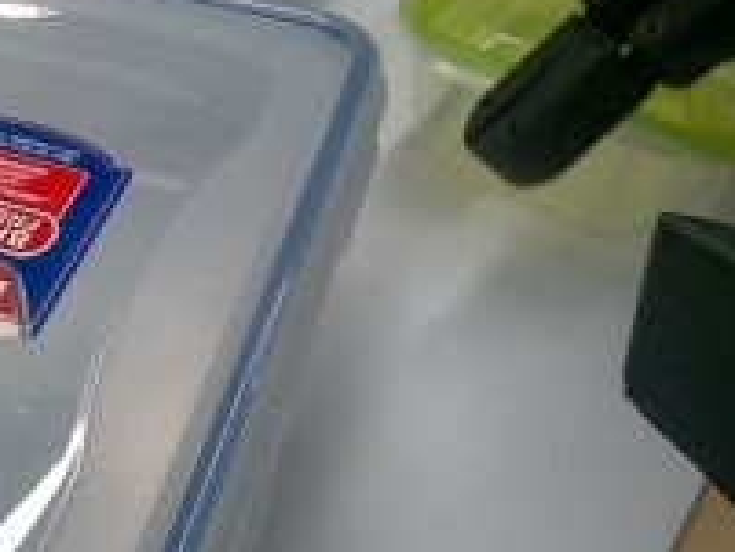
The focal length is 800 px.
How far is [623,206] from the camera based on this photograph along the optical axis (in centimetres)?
28.2

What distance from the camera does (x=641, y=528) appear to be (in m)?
0.198

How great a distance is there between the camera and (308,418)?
19.9 centimetres

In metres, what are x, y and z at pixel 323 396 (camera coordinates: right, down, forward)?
(-0.012, 0.031, 0.205)

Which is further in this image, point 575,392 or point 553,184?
point 553,184

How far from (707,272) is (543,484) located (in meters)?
0.119

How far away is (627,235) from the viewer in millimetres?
272

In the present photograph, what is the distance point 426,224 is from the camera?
257mm

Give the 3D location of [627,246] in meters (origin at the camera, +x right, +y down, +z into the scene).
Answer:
(0.081, -0.009, 0.269)

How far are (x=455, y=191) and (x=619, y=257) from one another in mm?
55

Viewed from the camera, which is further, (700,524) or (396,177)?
(396,177)

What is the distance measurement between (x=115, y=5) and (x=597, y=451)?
0.167m

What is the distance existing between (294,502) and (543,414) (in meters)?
0.071

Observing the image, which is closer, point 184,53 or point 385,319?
point 184,53

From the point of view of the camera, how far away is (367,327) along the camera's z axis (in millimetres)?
224

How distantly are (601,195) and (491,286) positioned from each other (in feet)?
0.213

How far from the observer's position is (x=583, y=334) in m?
0.238

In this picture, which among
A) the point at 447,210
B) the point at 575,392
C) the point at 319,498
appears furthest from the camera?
the point at 447,210

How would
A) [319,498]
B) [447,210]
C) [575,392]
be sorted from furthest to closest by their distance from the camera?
[447,210] → [575,392] → [319,498]

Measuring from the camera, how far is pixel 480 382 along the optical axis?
219 mm

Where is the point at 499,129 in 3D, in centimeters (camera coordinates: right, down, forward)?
(3.2, -3.7, 21.0)

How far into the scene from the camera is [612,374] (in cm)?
23.0
